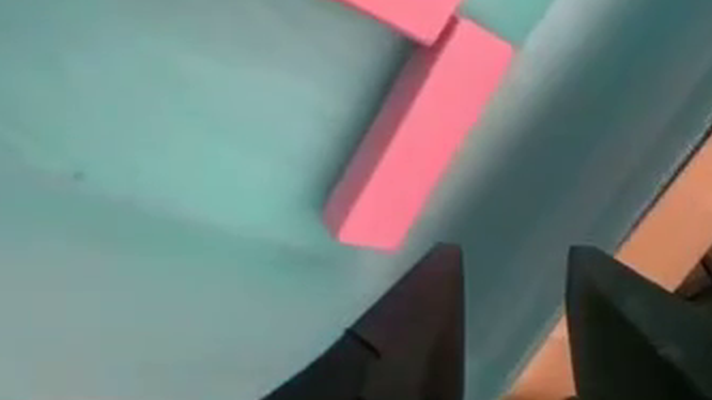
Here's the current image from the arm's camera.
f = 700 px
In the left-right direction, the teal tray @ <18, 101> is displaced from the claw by four inches left.
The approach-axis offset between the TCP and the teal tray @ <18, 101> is two inches.
